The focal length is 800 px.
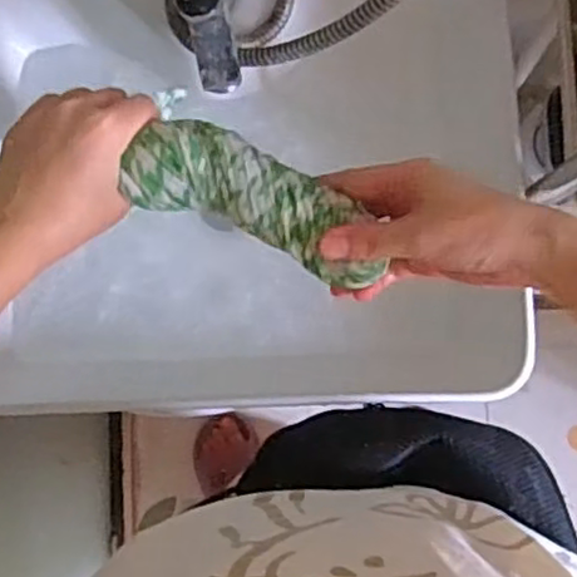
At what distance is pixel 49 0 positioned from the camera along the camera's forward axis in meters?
0.633

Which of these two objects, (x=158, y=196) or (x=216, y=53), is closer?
(x=158, y=196)

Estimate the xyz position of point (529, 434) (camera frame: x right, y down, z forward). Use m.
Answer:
(0.362, 0.220, 1.227)

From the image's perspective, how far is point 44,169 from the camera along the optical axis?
0.389 meters

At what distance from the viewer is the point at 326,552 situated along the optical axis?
38.3 centimetres

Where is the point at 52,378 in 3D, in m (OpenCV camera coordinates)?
(-0.195, 0.074, 0.655)

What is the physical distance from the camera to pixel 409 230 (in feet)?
1.302

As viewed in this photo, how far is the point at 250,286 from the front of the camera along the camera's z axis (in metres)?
0.664

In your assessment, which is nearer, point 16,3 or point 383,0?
point 383,0

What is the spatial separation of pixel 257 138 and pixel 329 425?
0.248 meters

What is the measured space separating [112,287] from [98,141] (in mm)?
289

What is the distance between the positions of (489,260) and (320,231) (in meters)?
0.088

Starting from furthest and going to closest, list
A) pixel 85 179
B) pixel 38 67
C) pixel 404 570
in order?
pixel 38 67 > pixel 85 179 > pixel 404 570

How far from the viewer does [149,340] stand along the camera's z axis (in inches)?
26.30

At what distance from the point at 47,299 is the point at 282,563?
365 millimetres

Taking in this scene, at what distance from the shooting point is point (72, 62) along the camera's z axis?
706 millimetres

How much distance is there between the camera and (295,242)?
16.69 inches

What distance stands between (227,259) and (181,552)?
295mm

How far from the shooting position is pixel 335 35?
20.74 inches

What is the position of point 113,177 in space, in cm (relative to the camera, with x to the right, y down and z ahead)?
(-9.1, -5.8, 41.3)

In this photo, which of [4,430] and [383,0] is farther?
[4,430]

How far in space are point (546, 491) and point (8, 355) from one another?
420mm

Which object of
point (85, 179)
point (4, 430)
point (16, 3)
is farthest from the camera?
point (4, 430)
